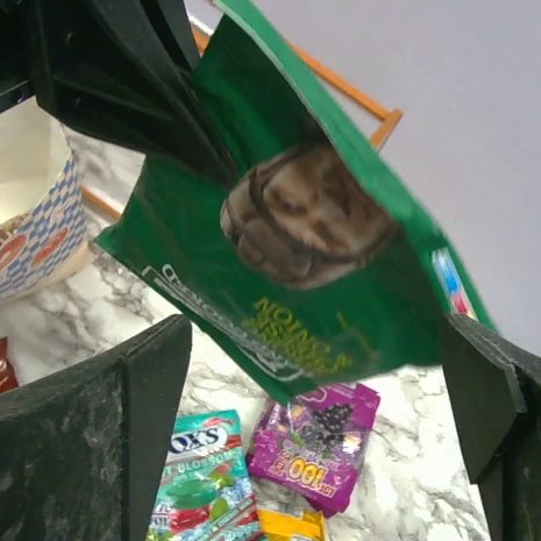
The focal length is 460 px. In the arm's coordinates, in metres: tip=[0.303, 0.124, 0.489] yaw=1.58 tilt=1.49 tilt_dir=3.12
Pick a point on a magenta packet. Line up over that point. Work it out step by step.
Magenta packet: at (308, 441)
Where the gripper would land: (179, 498)
Gap right in the image ≈ 0.137 m
Gap up in the image ≈ 0.065 m
Image right, in the arm's axes = (cos(yaw), sin(yaw)) = (cos(1.58), sin(1.58)) = (-0.009, 1.000)
Image up, in the arm's axes = (-sin(yaw), cos(yaw)) = (-1.000, -0.009)
Move = gap right * image right + gap up * image up = 0.137 * (-0.009, 1.000) + 0.065 * (-1.000, -0.009) = (-0.066, 0.136) m
Goal = tip + move = (0.303, 0.124) + (-0.066, 0.136) = (0.237, 0.260) m
Distance to move = sqrt((-0.066)^2 + 0.136^2) = 0.151 m
Lined up to begin with (within 0.02 m)? 0.151 >= 0.02, so no
